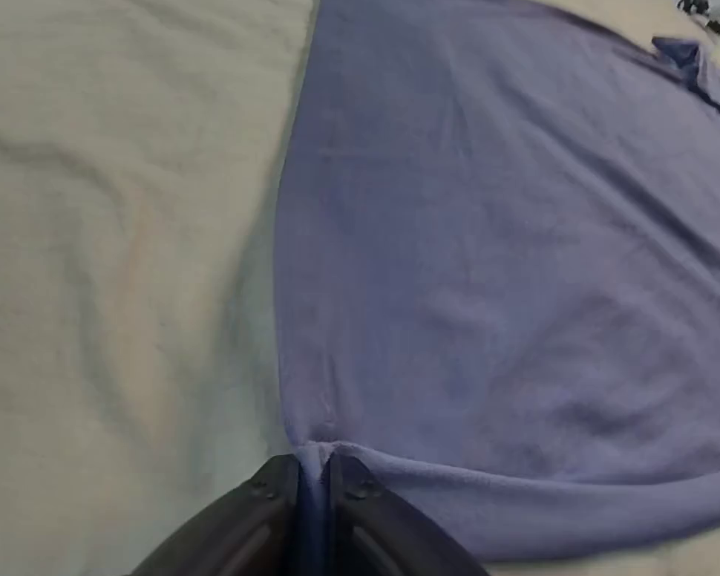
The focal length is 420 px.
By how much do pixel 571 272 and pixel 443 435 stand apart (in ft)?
0.351

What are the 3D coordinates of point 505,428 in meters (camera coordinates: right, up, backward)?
(0.060, -0.057, -0.160)

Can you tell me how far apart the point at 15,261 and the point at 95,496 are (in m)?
0.110

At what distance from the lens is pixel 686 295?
0.695 feet

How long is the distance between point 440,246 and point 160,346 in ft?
0.413

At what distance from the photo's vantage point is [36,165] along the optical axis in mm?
168

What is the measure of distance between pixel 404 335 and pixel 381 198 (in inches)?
2.66

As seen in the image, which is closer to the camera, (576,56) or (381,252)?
(381,252)

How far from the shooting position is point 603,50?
1.158 ft

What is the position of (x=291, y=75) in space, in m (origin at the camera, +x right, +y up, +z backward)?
(-0.039, 0.126, -0.226)

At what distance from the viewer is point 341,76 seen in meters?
0.233

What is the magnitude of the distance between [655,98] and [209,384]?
461 millimetres

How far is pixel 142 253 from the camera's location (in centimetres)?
16.0

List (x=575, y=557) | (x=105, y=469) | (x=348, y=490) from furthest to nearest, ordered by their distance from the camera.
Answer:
(x=575, y=557) → (x=105, y=469) → (x=348, y=490)

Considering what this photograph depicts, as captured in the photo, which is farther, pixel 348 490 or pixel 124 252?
pixel 124 252

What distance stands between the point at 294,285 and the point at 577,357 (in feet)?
0.437

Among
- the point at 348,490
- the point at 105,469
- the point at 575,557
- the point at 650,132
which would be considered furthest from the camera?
the point at 650,132

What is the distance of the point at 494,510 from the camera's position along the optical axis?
0.145 m

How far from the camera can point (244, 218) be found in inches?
6.95

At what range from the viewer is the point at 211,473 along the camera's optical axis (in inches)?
5.10

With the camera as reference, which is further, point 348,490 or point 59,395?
point 59,395

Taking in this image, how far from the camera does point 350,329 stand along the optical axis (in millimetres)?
164

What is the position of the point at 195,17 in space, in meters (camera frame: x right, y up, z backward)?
(-0.113, 0.195, -0.245)
